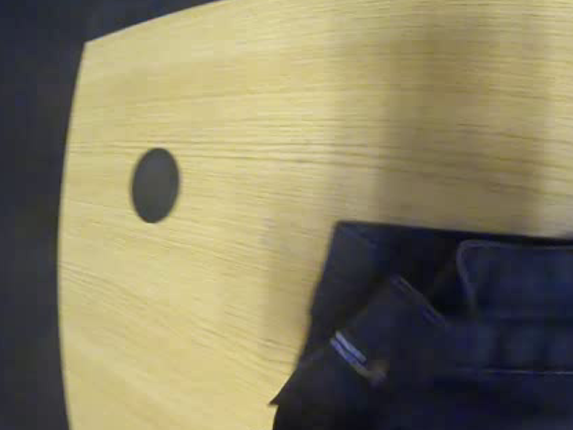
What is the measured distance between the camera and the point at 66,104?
379 mm

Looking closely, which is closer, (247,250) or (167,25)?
(247,250)

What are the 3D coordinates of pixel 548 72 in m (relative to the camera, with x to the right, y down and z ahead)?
(0.123, -0.081, 0.174)

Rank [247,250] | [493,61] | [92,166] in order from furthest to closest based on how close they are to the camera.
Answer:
1. [92,166]
2. [247,250]
3. [493,61]

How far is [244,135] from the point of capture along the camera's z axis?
267mm

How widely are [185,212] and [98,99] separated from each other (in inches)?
6.80

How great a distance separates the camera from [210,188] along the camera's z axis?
27.9cm

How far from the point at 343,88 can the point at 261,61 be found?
66 mm

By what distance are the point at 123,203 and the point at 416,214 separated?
225 millimetres

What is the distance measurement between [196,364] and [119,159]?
191mm

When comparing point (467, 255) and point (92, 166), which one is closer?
point (467, 255)

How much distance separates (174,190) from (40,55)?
8.53 inches

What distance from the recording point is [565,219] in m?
0.168

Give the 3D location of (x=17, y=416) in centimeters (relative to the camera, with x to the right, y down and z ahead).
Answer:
(-27.2, 22.0, 33.9)

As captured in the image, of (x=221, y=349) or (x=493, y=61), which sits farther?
(x=221, y=349)

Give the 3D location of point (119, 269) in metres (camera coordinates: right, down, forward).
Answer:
(-0.131, 0.046, 0.327)

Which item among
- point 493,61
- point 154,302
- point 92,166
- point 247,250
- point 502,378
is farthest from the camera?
point 92,166

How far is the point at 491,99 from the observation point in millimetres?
190

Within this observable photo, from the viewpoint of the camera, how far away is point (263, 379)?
0.803 ft

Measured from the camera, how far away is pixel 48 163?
370mm

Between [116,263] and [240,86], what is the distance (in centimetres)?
18.1

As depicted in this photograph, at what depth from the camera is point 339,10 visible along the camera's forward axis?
9.39 inches

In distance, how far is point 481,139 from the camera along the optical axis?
19.2cm
